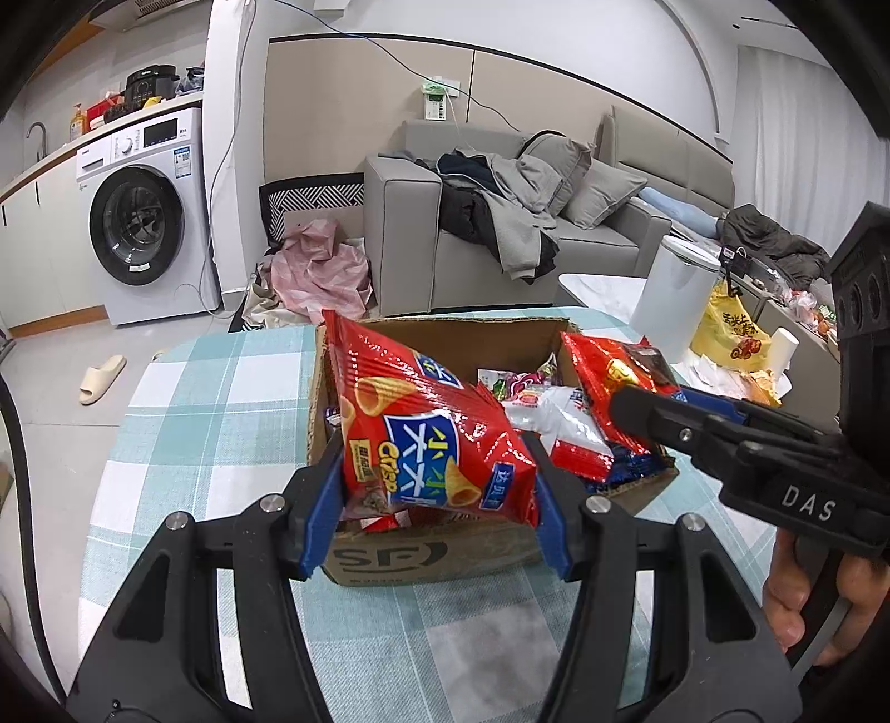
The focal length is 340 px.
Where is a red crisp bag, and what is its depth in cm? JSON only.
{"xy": [423, 440], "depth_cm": 9.8}
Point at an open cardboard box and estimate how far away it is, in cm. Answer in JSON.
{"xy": [434, 548], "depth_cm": 17.1}
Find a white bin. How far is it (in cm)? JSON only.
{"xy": [676, 301], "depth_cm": 63.9}
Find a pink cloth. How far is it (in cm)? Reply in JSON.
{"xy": [323, 273], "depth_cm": 170.4}
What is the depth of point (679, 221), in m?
1.801
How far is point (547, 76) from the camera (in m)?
1.598
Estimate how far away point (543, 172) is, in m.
1.491
